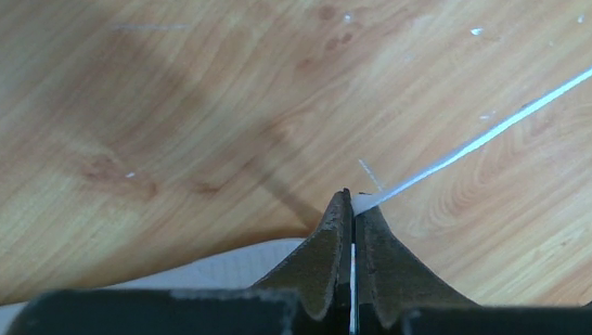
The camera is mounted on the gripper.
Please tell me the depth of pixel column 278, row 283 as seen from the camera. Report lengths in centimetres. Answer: 8.1 centimetres
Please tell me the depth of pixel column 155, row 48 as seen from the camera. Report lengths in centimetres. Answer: 14.9 centimetres
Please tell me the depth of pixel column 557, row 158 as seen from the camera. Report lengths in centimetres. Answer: 21.4 centimetres
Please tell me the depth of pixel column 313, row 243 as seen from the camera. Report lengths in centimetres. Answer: 10.1 centimetres
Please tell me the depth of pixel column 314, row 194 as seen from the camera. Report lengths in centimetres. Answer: 19.4 centimetres
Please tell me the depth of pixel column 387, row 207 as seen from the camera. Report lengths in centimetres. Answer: 20.7 centimetres
